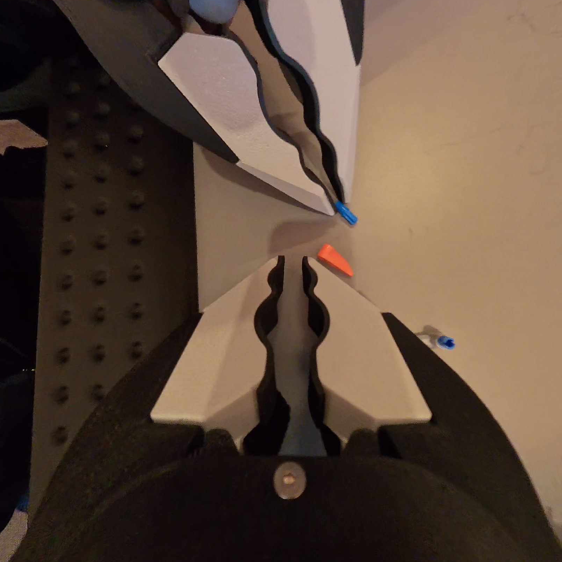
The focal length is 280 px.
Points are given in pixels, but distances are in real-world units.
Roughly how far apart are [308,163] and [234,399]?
0.15 metres

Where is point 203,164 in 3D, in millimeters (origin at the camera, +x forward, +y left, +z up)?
(191, 51, 77)

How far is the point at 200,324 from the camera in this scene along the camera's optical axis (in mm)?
90

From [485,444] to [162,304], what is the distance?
15.3 cm

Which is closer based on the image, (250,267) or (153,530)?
(153,530)

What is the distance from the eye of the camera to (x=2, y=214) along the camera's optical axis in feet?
0.77

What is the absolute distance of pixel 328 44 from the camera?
102mm

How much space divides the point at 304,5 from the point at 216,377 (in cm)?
12.0

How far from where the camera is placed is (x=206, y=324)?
0.295 ft

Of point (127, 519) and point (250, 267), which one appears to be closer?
point (127, 519)

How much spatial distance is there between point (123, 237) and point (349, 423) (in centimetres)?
16.2

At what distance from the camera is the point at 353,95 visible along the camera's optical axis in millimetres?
115

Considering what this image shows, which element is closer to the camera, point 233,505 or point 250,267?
point 233,505

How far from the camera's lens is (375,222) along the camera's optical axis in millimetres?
159

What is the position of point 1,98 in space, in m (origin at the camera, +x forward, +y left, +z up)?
(0.371, 0.345, 0.226)

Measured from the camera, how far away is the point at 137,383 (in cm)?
7.2

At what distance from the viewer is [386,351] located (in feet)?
0.26

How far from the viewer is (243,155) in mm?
120

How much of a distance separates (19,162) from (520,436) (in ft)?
1.68

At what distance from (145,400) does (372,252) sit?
0.13 meters

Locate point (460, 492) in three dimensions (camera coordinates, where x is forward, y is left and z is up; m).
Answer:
(0.046, -0.031, -0.036)
